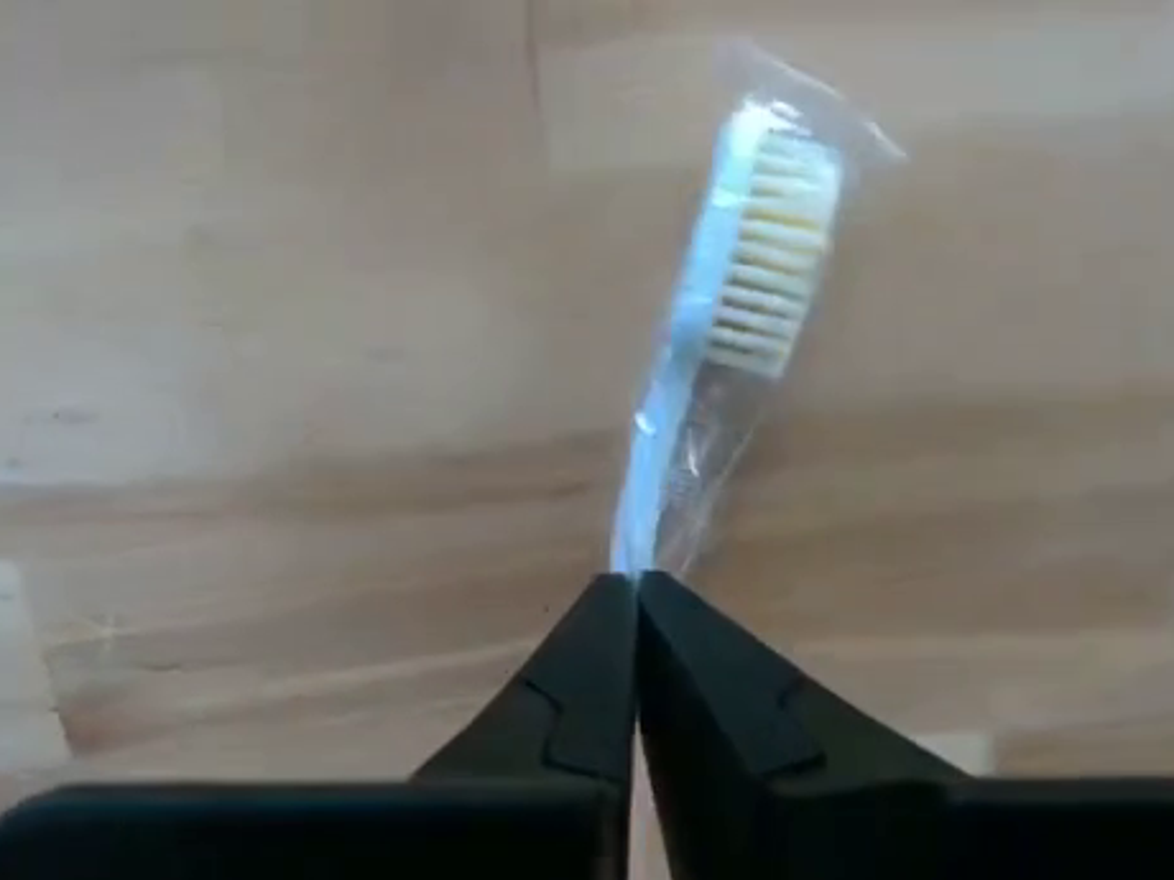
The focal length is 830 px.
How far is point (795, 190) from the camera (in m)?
0.11
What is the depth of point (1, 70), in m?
0.11
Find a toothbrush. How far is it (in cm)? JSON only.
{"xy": [761, 241], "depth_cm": 11.2}
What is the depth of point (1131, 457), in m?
0.12
